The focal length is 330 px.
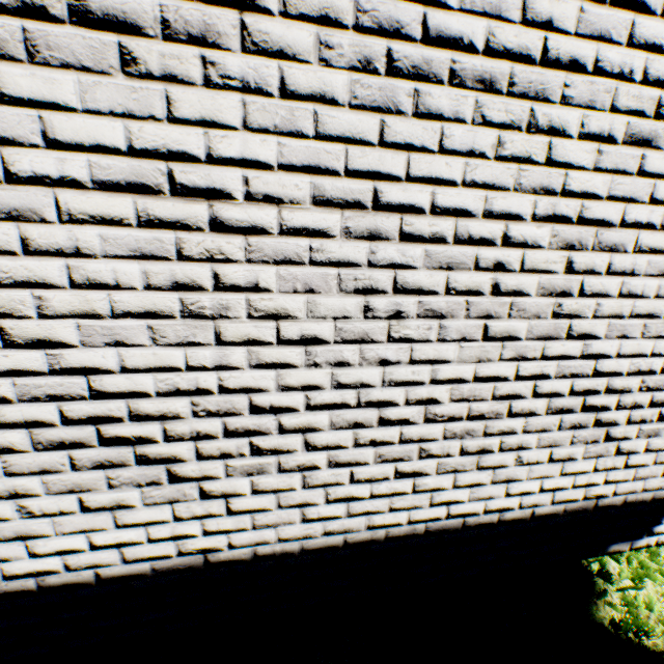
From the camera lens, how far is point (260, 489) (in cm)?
170

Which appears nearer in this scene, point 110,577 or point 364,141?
point 364,141

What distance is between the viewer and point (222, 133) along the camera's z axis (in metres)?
1.19

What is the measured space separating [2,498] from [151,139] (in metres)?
1.63

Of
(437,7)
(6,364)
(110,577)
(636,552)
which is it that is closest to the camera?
(437,7)

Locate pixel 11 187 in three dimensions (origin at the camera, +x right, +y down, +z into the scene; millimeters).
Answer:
(-1073, -485, 1113)

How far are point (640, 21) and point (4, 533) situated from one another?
11.5 feet

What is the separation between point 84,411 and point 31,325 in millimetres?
397

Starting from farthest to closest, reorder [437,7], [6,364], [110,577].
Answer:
[110,577], [6,364], [437,7]

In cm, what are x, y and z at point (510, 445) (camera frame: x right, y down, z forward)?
(106, 67, 196)

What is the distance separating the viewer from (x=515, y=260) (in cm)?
158

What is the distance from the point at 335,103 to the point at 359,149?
178 mm

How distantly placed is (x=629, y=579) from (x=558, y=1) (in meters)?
3.58

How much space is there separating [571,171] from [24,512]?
2888 mm

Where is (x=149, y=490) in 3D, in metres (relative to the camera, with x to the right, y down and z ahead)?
(-0.86, 0.75, 1.57)

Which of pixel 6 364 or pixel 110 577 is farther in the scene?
pixel 110 577

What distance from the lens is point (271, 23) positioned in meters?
1.12

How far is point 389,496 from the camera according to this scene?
189cm

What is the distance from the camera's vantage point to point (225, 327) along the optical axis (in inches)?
55.3

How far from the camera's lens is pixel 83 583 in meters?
1.66

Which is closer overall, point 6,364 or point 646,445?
point 6,364

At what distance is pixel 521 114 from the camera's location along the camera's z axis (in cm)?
138

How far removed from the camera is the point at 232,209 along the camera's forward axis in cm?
127
